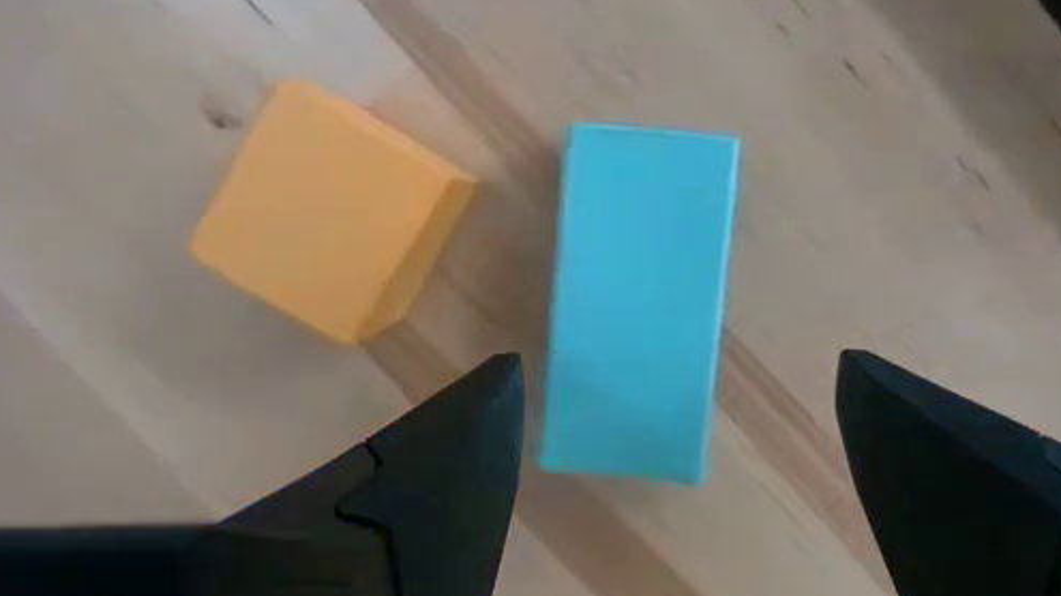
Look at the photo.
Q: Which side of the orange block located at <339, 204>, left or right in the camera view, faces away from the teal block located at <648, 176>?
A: left
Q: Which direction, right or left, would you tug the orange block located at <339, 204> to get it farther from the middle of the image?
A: left
